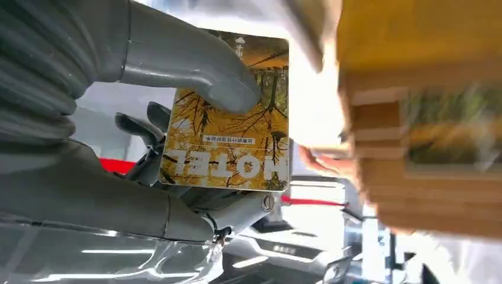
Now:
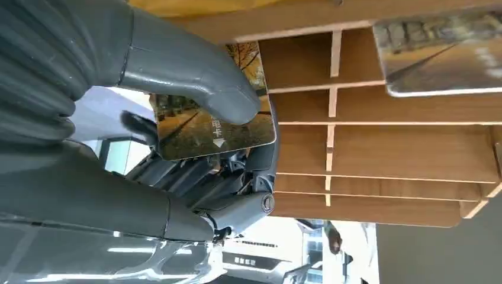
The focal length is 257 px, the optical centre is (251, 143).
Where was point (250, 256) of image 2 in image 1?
[289, 245]
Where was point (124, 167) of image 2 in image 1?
hidden
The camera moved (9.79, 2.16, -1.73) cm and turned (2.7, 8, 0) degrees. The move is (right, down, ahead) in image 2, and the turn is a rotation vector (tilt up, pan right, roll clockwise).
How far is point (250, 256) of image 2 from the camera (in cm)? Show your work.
Match in image 1: (289, 245)
Lens distortion: small
Without the rotation = (289, 245) rotated by (-2.7, -8, 0) degrees = (253, 258)
Shift in x = 253 - 250 = 3 px, too small to triangulate
Depth ≈ 637.4 cm
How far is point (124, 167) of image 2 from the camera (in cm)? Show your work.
Match in image 1: hidden, so can't triangulate
Depth ≈ 321.9 cm
